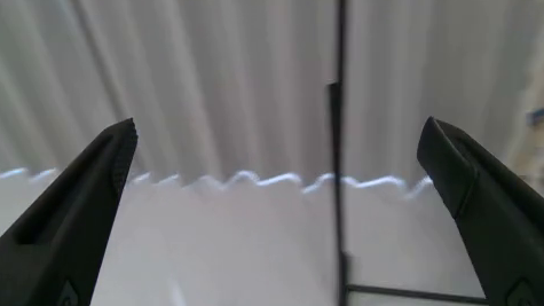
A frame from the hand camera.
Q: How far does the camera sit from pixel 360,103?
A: Around 5ft
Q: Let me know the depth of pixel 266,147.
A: Around 5ft
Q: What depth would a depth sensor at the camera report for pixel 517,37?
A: Around 4ft
